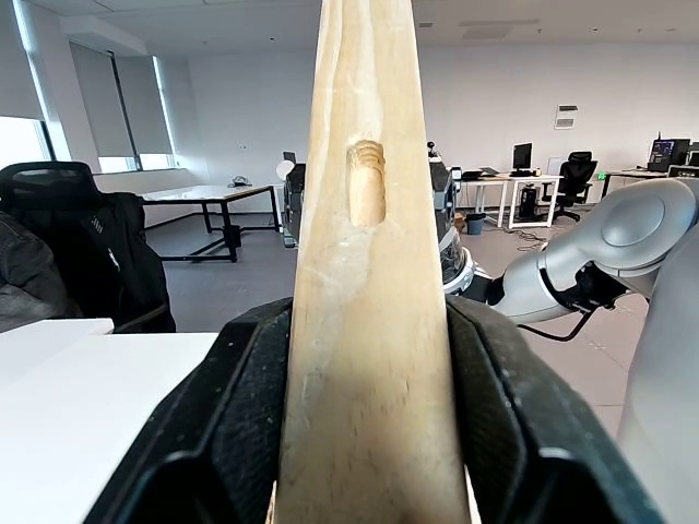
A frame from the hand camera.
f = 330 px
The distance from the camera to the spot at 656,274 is 24 cm.
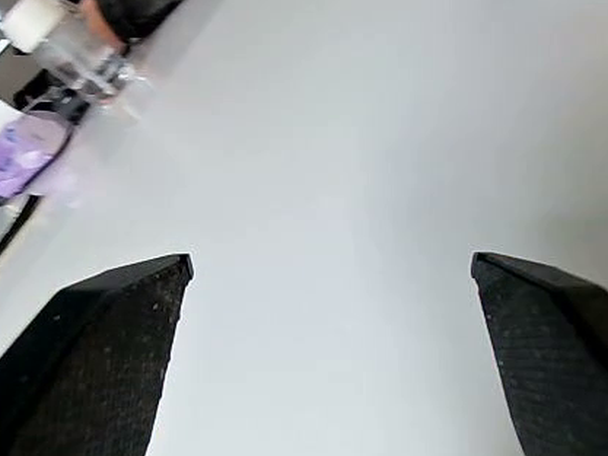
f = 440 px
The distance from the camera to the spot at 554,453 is 7 cm.
